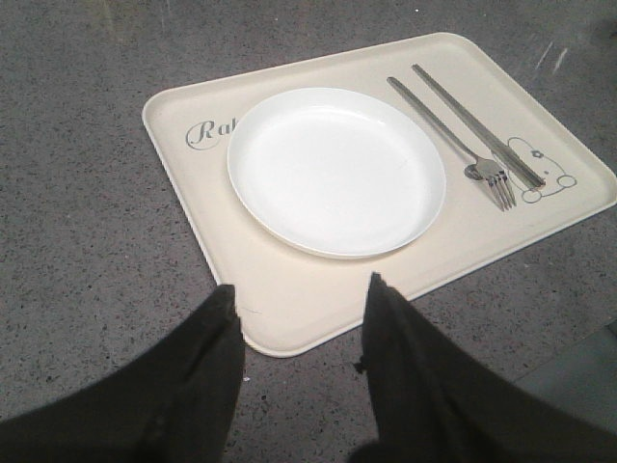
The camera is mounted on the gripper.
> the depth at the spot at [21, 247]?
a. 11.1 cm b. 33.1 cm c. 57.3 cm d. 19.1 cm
b.
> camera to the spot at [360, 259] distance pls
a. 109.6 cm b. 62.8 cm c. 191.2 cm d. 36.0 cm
d.
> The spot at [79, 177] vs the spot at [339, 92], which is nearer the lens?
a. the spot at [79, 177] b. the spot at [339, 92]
a.
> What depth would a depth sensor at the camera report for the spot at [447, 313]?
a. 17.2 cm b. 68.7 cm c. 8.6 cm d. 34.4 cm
d.
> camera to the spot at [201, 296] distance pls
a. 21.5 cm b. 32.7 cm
b.
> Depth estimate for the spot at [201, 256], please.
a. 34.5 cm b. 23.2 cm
a.
